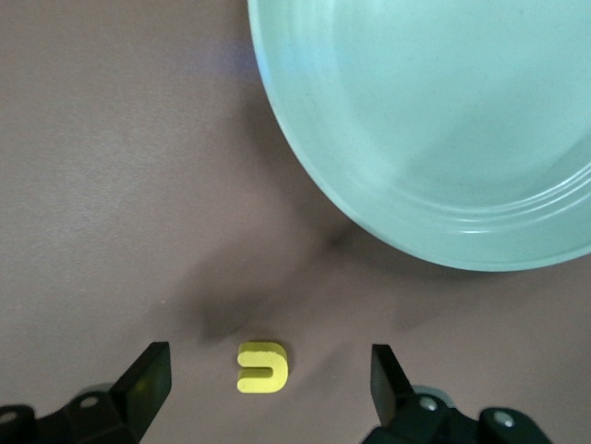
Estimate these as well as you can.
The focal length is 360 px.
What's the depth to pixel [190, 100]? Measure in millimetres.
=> about 145 mm
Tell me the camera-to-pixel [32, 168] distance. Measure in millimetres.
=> about 148 mm
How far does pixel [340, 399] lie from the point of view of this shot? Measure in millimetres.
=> about 184 mm
